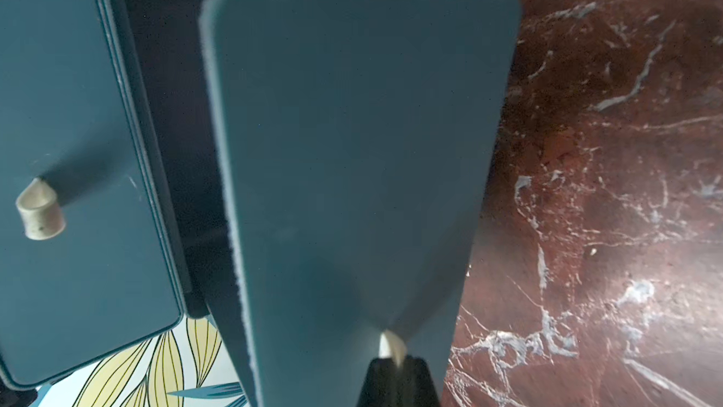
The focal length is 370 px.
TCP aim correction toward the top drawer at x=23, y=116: Left 6 inches, up 2 inches.
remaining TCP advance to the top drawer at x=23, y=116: 3 inches.
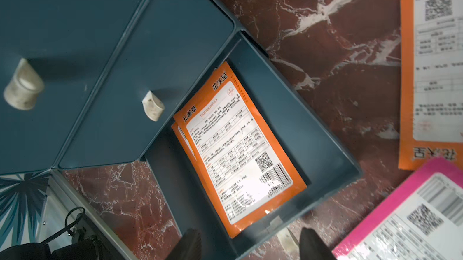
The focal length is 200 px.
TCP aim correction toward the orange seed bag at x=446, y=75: Right 6 inches, up 2 inches.
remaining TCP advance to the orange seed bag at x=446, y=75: 4 inches.
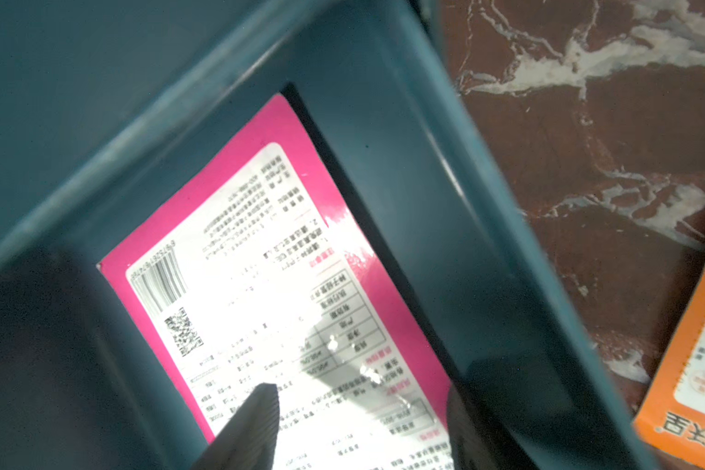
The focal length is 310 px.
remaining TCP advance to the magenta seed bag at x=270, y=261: 1 inch.
